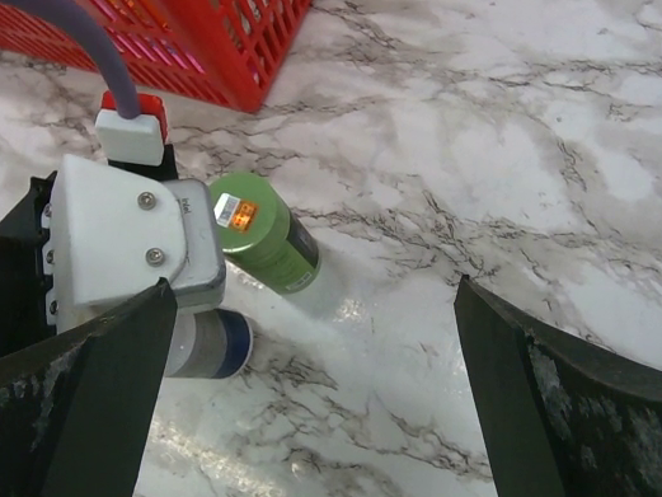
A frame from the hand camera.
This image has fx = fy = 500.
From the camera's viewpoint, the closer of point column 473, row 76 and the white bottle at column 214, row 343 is the white bottle at column 214, row 343.
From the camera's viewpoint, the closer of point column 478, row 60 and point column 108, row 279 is point column 108, row 279.
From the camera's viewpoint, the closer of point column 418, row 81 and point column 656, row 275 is point column 656, row 275.
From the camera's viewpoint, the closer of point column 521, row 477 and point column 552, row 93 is point column 521, row 477.
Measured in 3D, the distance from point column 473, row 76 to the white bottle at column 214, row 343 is 28.1 centimeters.
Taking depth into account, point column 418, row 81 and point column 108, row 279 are 32.0 centimeters apart.
